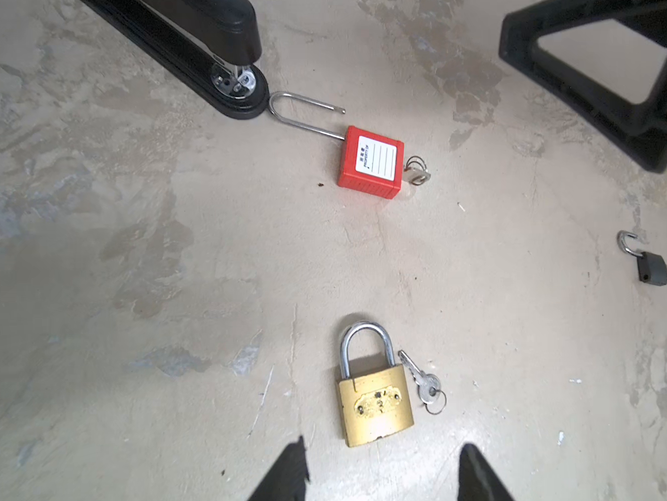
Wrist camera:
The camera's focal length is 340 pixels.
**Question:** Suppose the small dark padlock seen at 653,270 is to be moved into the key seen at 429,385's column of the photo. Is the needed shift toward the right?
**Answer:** no

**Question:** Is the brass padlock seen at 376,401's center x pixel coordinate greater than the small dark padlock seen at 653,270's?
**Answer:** no

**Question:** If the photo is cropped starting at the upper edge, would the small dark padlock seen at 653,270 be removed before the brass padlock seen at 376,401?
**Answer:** yes

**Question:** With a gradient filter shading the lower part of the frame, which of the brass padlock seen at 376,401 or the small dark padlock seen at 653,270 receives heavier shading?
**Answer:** the brass padlock

